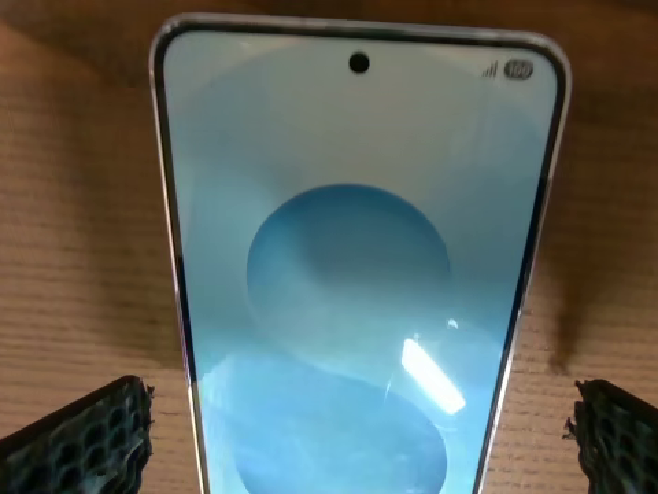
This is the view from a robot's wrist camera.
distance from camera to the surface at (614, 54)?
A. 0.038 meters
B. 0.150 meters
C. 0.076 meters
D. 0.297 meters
C

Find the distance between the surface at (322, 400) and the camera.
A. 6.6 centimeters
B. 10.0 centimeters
B

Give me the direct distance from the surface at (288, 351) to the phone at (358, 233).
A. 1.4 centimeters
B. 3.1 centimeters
B

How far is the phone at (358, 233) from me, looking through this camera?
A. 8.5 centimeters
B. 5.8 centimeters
A

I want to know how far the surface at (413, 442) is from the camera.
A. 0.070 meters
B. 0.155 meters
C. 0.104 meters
C

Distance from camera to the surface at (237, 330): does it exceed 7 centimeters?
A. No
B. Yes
B

